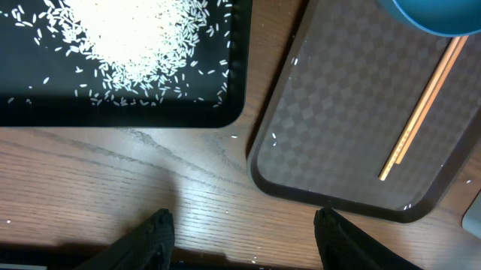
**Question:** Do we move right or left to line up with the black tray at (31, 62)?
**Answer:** left

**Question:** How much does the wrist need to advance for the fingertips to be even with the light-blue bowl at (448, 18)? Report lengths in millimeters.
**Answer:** 199 millimeters

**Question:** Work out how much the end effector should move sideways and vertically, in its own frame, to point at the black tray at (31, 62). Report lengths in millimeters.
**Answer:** left by 178 millimeters; up by 38 millimeters

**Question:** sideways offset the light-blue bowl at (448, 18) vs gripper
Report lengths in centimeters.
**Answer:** right by 20.6 centimeters

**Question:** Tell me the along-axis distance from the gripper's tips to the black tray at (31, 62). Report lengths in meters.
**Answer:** 0.139 meters

